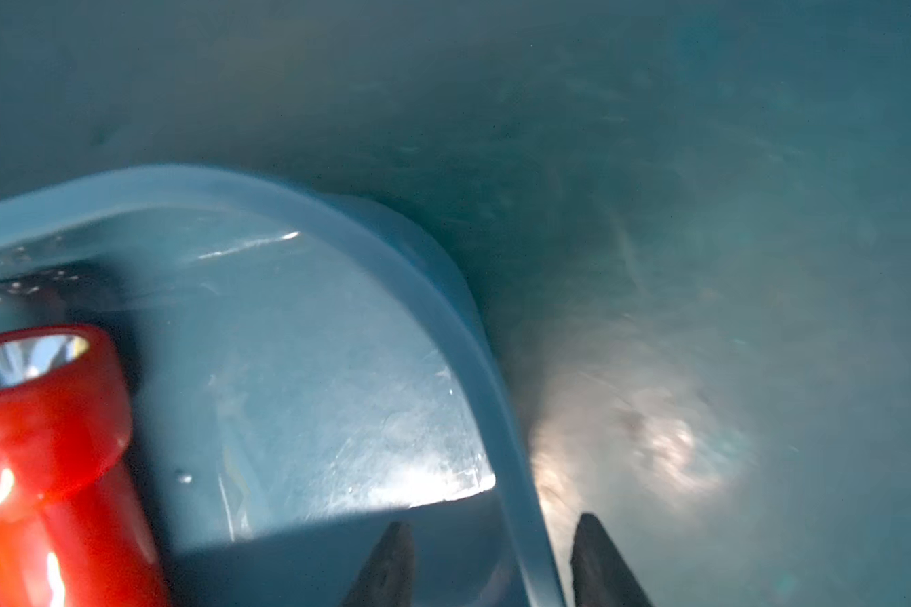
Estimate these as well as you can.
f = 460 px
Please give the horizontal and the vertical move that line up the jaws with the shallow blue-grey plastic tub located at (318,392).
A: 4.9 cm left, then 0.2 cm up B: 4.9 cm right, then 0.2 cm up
A
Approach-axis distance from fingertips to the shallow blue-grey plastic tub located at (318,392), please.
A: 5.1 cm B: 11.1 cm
A
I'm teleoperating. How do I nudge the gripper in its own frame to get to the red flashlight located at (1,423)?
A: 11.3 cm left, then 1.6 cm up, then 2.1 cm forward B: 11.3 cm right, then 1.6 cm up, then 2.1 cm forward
A
